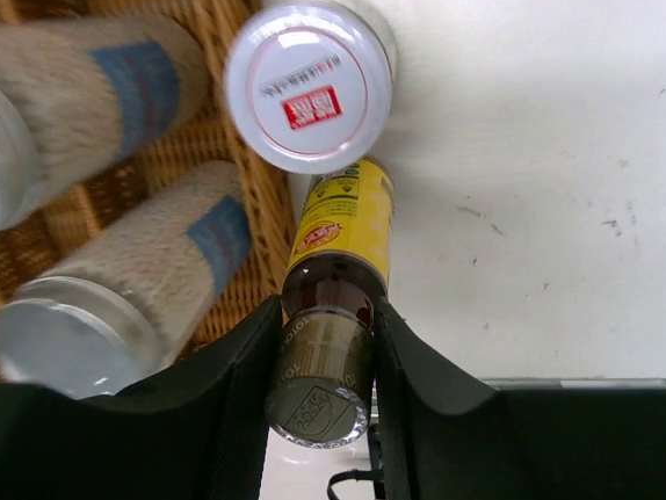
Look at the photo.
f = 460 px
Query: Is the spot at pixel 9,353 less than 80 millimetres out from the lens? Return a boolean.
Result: False
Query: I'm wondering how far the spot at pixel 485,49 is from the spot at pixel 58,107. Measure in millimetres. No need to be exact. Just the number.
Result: 197
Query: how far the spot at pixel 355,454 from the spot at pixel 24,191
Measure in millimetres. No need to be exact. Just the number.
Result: 352
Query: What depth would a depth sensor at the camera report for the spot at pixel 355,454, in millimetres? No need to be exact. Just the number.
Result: 403
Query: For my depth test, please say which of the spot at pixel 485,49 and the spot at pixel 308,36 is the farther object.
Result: spot at pixel 485,49
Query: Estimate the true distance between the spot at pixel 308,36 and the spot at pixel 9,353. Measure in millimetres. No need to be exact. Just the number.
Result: 152
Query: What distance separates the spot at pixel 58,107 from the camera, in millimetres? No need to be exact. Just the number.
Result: 143
